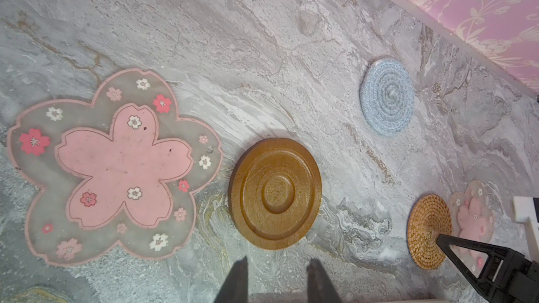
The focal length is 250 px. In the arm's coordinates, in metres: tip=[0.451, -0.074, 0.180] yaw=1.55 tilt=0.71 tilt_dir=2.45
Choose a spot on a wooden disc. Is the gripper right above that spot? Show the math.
Wooden disc: at (275, 193)
Going straight down, the gripper lands at: (193, 197)
Offset right in the picture: about 0.085 m
Offset up in the picture: about -0.002 m
Picture right, in the arm's axes = (cos(yaw), sin(yaw)) = (cos(1.55), sin(1.55)) = (0.021, 1.000)
Picture up, in the arm's axes = (-sin(yaw), cos(yaw)) = (-1.000, 0.021)
Move = offset right * picture right + offset up * picture up = 0.085 * (0.021, 1.000) + (-0.002) * (-1.000, 0.021) = (0.004, 0.085) m
Target = tip + move = (0.451, -0.074) + (0.004, 0.085) = (0.455, 0.011) m
Distance to move = sqrt(0.004^2 + 0.085^2) = 0.085 m
Lined up (within 0.02 m)? 0.085 >= 0.02, so no
